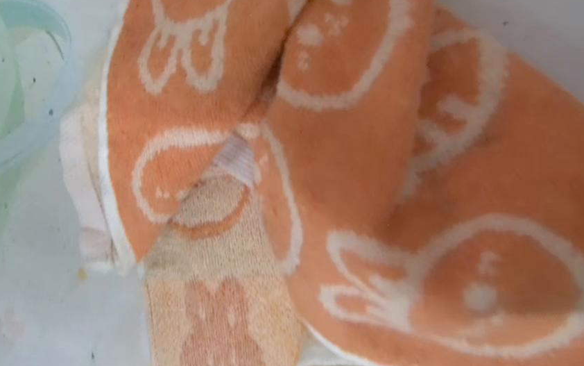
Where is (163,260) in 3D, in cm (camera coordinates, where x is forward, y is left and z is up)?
(21.3, 6.1, -3.4)

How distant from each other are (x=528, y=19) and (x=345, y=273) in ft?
0.333

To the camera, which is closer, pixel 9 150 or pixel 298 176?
pixel 298 176

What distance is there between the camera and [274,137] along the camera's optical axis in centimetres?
14.2

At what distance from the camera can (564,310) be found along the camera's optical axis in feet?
0.415

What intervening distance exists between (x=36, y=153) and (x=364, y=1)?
185mm

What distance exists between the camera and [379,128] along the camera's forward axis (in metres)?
0.130

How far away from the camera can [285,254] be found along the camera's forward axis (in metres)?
0.152

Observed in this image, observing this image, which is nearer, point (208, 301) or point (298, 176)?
point (298, 176)

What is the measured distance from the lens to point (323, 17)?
137 mm

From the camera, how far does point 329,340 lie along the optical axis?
15.7 cm

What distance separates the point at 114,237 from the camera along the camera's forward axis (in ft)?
0.617

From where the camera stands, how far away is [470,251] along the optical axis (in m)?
0.128

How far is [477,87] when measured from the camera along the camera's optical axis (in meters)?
0.136

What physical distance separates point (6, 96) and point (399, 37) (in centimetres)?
21.0

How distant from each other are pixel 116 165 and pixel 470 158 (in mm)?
119

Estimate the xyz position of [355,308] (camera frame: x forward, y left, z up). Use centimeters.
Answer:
(14.3, -1.7, -3.4)

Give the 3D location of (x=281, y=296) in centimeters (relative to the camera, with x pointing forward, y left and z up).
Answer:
(19.9, 0.6, -4.4)

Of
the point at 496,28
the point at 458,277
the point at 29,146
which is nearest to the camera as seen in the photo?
the point at 458,277

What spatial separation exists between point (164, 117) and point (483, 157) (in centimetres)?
9.9

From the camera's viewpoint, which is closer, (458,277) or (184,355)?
(458,277)

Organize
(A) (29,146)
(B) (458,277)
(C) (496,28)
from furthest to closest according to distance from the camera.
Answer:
(A) (29,146), (C) (496,28), (B) (458,277)

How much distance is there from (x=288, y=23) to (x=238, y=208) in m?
0.084
